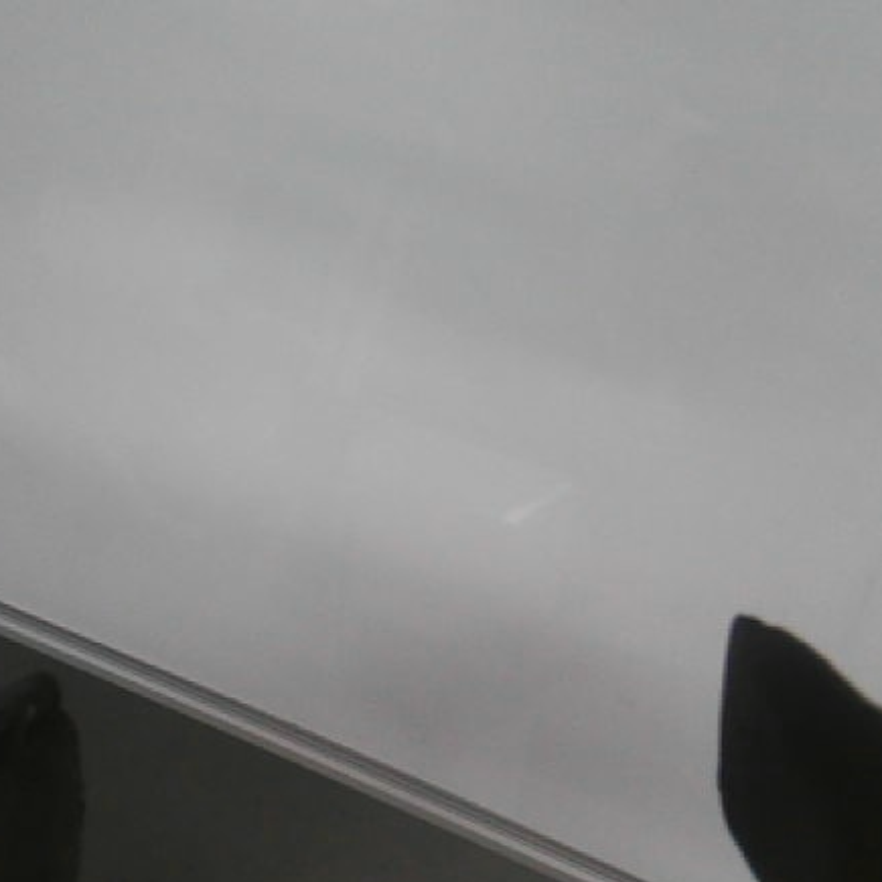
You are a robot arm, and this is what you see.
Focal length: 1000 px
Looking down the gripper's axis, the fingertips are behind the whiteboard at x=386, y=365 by 19.1 centimeters.
